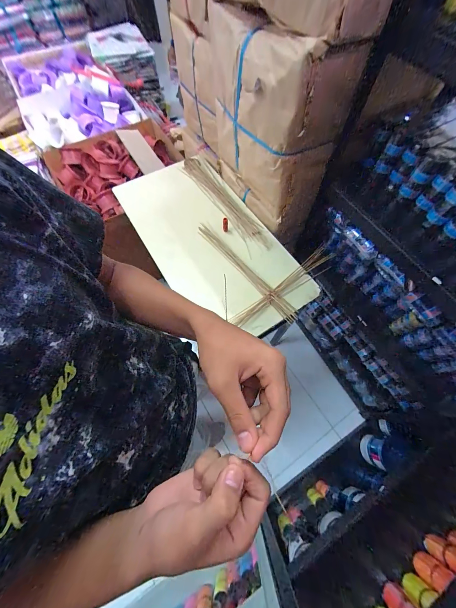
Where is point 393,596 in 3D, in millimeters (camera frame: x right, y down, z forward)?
(397, 692, 587)

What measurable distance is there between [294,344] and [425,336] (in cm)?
75.1

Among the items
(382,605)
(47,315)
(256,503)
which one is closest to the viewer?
(47,315)

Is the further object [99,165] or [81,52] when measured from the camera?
[81,52]

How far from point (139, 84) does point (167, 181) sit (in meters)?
1.541

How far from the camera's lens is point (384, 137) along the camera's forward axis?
24.23 inches

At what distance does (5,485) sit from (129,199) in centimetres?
96.3

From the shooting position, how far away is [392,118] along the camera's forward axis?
0.566 metres

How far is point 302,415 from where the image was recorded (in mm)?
1351

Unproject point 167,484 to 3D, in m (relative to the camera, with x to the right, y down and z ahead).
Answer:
(-0.063, 0.192, 0.266)

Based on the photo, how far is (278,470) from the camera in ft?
3.943

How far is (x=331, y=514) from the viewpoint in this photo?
3.097 ft

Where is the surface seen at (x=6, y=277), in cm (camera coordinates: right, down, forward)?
(-16.2, -2.1, 17.9)

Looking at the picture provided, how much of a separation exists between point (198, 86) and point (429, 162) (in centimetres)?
82.9

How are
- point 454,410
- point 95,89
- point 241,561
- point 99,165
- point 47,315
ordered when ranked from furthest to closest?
1. point 95,89
2. point 99,165
3. point 241,561
4. point 454,410
5. point 47,315

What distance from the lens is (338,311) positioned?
3.352ft

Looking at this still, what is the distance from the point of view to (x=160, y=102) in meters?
2.151

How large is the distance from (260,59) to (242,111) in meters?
0.131

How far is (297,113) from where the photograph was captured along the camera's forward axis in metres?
0.487

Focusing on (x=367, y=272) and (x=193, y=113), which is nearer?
(x=367, y=272)

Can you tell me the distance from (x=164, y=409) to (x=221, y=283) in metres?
0.505

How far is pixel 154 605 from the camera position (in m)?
0.996
